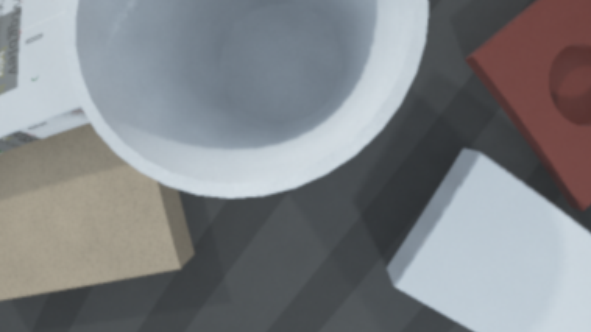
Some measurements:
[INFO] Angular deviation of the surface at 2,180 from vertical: 90 degrees
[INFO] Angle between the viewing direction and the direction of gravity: 7 degrees
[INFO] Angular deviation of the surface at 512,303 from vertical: 90 degrees
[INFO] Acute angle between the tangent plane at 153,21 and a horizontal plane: 83 degrees
